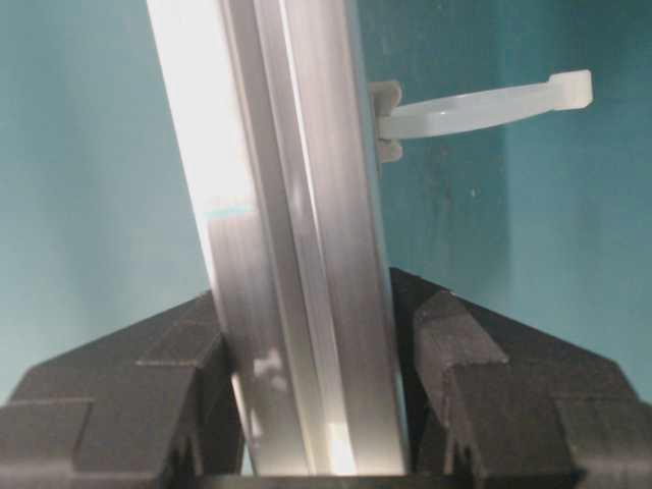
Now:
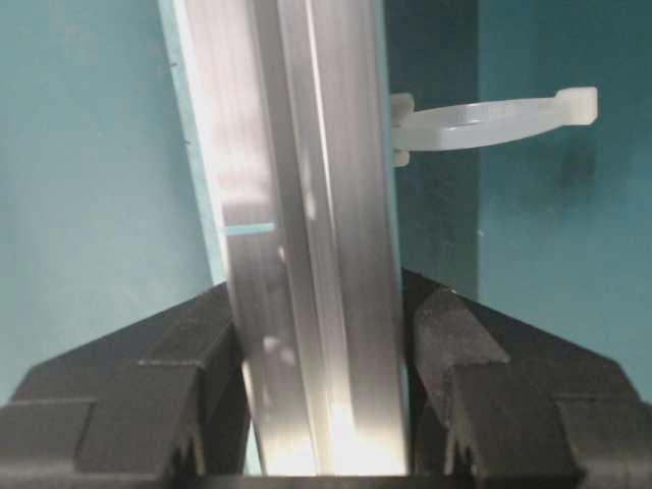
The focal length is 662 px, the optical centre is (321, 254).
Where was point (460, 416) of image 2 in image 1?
on the gripper
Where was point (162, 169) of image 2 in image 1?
hidden
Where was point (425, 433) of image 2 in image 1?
on the gripper
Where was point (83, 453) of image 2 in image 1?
on the gripper
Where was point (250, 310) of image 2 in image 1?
moved
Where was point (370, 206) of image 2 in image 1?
moved
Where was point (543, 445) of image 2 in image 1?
on the gripper
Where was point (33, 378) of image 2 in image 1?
on the gripper
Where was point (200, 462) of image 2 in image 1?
on the gripper
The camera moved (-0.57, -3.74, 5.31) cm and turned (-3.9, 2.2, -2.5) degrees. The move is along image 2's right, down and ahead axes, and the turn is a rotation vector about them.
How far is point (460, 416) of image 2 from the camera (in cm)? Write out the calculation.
Match in image 1: it moves with the camera, so can't triangulate
Depth by eye ≈ 8.7 cm
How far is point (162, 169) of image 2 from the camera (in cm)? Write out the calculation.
Match in image 1: hidden, so can't triangulate
Depth by eye ≈ 17.1 cm
